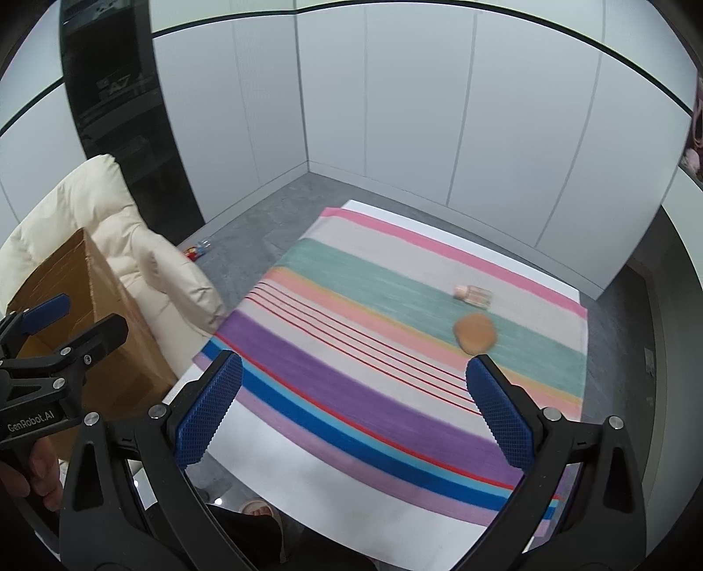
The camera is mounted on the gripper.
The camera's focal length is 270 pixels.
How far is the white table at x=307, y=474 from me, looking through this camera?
It's about 25.0 cm away.
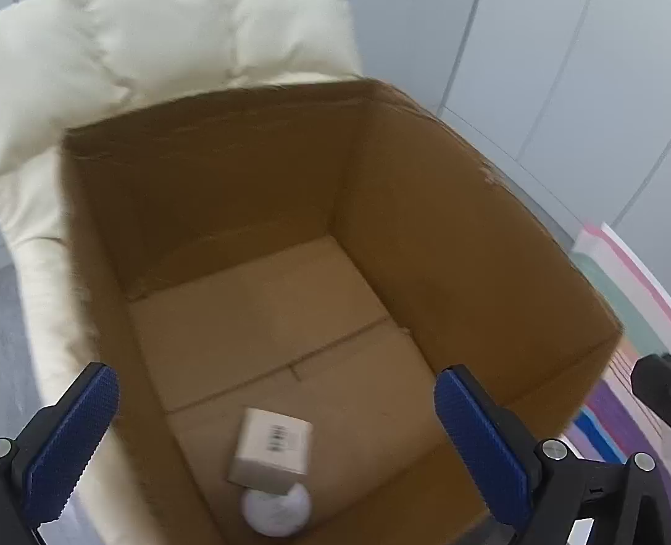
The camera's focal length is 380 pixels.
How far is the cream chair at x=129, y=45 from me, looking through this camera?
It's about 31.1 cm away.
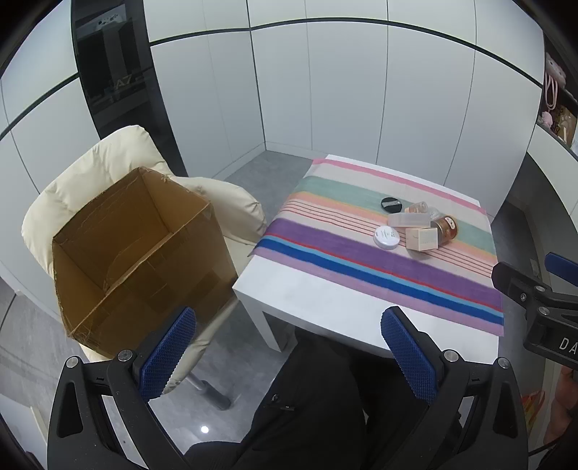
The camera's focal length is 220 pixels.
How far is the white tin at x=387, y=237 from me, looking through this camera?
It's about 42.3 cm away.
